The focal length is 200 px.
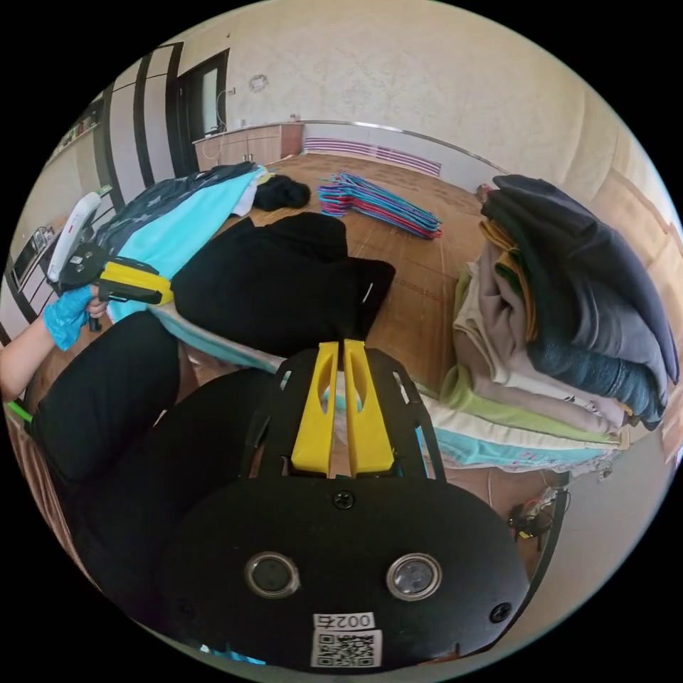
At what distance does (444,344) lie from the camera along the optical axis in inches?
12.24

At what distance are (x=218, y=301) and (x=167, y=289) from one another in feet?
0.48

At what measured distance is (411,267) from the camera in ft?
1.38

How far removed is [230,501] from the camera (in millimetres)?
40

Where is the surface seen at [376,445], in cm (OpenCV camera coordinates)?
(1.1, 3.5, 6.5)

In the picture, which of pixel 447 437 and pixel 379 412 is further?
pixel 447 437

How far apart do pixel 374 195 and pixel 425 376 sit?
1.686ft

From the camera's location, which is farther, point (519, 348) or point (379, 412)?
point (519, 348)

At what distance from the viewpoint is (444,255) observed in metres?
0.48

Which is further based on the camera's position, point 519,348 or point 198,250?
point 198,250

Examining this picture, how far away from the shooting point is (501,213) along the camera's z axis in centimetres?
20.6

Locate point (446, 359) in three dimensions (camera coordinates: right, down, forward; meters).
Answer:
(0.164, 0.023, 0.296)

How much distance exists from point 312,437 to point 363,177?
1322 mm

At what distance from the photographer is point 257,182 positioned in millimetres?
505

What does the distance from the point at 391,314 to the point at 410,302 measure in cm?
5.5

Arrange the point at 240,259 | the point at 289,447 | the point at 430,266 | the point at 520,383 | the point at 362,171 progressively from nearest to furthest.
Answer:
the point at 289,447 → the point at 520,383 → the point at 240,259 → the point at 430,266 → the point at 362,171

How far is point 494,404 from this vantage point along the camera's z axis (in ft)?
0.72

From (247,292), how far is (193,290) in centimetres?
10.7

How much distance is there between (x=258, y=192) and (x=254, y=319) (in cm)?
53.2

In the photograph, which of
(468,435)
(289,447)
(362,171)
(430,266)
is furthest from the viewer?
(362,171)

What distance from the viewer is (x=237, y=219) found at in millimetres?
467

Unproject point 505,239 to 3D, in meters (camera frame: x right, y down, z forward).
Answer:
(0.234, -0.153, 0.209)

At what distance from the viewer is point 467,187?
1.29 metres
